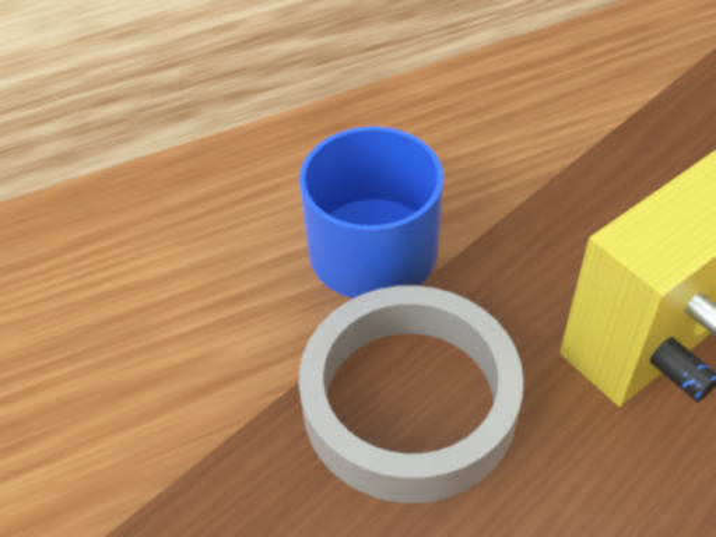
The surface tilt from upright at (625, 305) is 0°.
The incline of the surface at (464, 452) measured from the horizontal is 0°.
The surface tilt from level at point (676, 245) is 0°.
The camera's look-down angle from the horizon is 51°.
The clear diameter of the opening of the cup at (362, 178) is 63 millimeters.
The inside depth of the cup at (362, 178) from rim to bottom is 50 millimeters.
